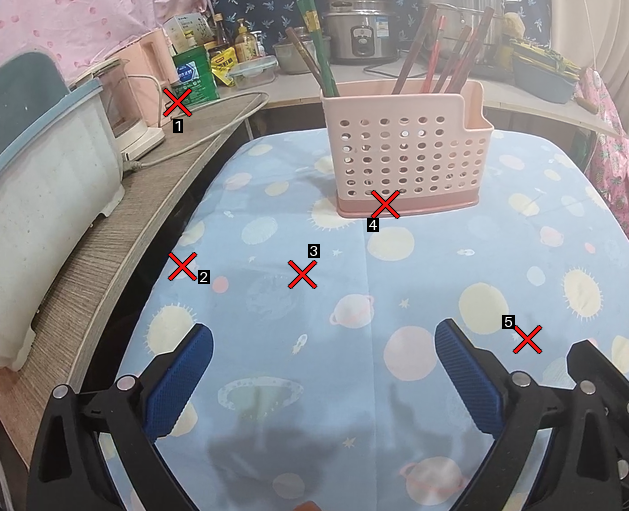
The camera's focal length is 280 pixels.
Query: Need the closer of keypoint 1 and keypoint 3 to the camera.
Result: Keypoint 3
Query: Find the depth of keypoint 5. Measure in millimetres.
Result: 187 mm
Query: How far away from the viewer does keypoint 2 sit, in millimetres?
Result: 316 mm
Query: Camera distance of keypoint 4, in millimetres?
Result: 306 mm
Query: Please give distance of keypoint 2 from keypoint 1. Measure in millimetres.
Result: 555 mm
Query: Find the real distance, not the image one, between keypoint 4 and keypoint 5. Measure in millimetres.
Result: 213 mm
